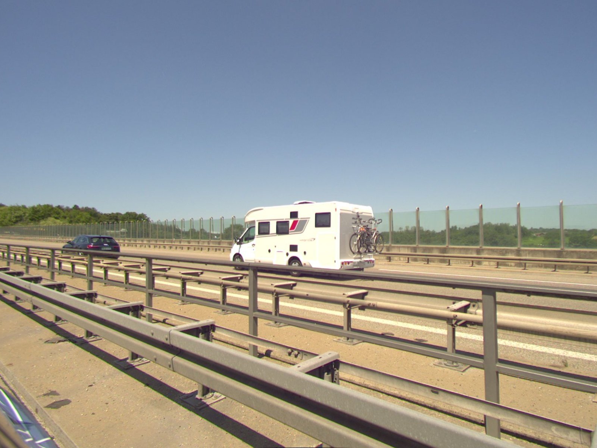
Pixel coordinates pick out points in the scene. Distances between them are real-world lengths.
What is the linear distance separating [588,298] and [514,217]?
11.9m

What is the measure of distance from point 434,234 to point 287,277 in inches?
232

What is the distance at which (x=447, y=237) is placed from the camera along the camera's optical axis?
477 inches

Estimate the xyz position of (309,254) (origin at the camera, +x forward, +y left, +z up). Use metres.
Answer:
(13.96, -0.40, -1.10)

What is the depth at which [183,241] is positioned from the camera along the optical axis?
44310mm

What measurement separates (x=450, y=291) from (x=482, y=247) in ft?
40.6

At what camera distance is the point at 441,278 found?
14.9 meters

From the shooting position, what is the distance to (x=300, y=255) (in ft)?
46.6

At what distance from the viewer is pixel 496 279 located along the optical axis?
14861mm

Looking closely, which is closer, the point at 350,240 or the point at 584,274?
the point at 350,240

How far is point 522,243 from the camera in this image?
2023 cm

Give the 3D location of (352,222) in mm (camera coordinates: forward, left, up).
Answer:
(12659, -1848, 44)

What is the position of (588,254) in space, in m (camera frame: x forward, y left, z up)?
(18.15, -14.43, -1.49)

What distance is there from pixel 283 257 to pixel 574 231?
15195 millimetres

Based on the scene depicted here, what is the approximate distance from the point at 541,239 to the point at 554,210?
1626mm

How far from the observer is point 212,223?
4083 centimetres

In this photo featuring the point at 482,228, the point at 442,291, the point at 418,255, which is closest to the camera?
the point at 442,291

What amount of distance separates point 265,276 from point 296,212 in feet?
9.01

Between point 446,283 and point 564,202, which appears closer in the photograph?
point 446,283

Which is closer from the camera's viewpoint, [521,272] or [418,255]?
[418,255]

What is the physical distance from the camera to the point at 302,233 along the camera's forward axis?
14.2 meters

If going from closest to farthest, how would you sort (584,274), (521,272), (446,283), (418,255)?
(418,255), (446,283), (584,274), (521,272)

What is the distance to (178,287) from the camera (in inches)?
422
